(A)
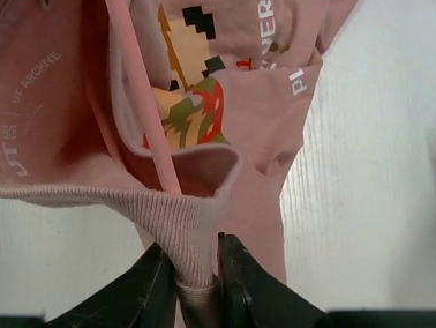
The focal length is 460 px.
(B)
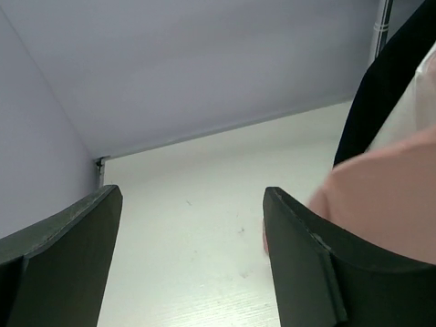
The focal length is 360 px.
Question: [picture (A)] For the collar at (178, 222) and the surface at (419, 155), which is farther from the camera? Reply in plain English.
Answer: From the camera's viewpoint, the farther of the collar at (178, 222) and the surface at (419, 155) is the surface at (419, 155).

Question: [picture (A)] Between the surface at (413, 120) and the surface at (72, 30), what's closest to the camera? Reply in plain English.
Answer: Of the surface at (413, 120) and the surface at (72, 30), the shallower in depth is the surface at (72, 30).

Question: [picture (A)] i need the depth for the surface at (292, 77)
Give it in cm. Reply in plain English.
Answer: The estimated depth of the surface at (292, 77) from the camera is 35.9 cm.

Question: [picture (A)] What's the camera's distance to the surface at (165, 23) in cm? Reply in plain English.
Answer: Relative to the camera, the surface at (165, 23) sits at a depth of 35.4 cm.

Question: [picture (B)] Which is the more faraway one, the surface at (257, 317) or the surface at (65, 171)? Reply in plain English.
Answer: Of the two, the surface at (257, 317) and the surface at (65, 171), the farther is the surface at (65, 171).

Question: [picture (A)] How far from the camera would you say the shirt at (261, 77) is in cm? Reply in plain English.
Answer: The shirt at (261, 77) sits 35.5 cm from the camera.

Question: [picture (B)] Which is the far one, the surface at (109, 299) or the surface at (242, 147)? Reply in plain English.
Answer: From the camera's viewpoint, the farther of the surface at (109, 299) and the surface at (242, 147) is the surface at (242, 147).

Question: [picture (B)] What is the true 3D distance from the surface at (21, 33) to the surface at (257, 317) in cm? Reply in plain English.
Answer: As the crow flies, the surface at (21, 33) to the surface at (257, 317) is 66.6 cm.

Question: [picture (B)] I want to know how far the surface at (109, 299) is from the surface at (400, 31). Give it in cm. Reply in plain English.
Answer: The 3D distance between the surface at (109, 299) and the surface at (400, 31) comes to 62.4 cm.

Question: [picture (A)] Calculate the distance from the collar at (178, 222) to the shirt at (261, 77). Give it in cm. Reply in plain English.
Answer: In the real scene, the collar at (178, 222) and the shirt at (261, 77) are separated by 26.0 cm, point to point.

